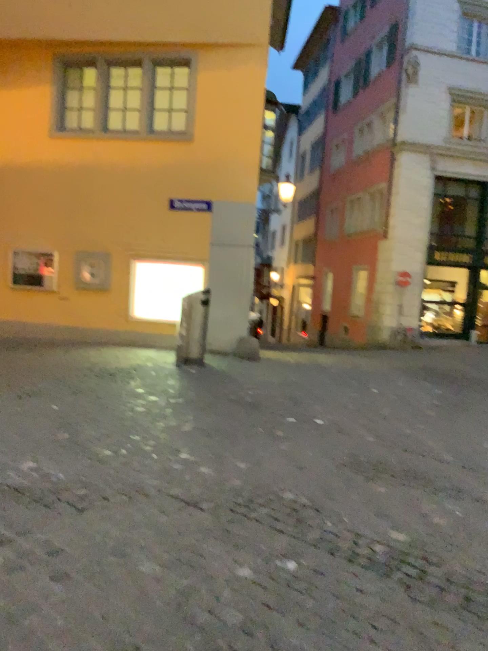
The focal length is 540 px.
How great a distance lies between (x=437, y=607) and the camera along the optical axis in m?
2.25

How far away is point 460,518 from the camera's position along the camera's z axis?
3.19m

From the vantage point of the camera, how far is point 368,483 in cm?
367

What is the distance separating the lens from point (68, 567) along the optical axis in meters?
2.39

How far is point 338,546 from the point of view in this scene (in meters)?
2.72

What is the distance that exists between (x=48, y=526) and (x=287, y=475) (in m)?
1.61

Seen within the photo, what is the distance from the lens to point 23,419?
4633 mm

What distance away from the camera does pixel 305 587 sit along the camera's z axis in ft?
7.63

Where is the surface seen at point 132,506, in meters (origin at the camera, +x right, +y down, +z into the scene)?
(-0.63, 1.07, 3.08)

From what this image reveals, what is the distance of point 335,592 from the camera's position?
2.31 metres

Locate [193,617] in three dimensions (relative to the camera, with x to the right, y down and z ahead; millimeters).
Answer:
(-191, 1150, 2076)

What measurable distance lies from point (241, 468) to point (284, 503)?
25.2 inches

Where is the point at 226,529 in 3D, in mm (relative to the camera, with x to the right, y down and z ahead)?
(-89, 1109, 2848)

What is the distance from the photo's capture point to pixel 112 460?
3801mm

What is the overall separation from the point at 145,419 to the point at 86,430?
58 cm
